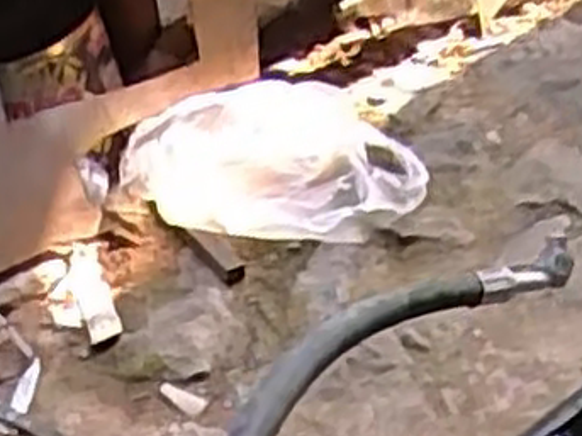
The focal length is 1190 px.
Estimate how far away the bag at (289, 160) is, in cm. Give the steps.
Edge pixels: (120, 158), (429, 173)
Actual span ≈ 29.4 cm
Span in the image = √((429 − 120)² + (173 − 158)²) = 309 px
Depth = focal length × actual span / span in the image = 1190 × 29.4 / 309 = 113.2 cm
